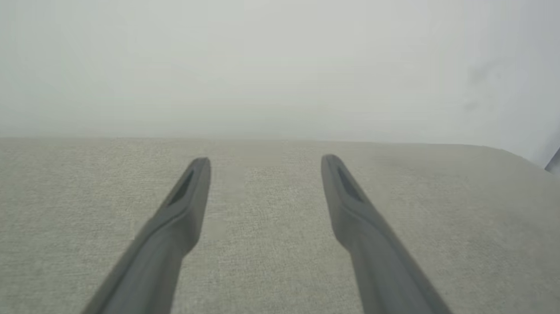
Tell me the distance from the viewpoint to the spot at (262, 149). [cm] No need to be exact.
41

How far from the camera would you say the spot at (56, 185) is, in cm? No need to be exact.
29

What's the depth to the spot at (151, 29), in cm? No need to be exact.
47

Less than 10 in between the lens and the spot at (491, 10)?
no

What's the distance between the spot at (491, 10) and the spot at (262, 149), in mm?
617

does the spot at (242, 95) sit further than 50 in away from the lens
no

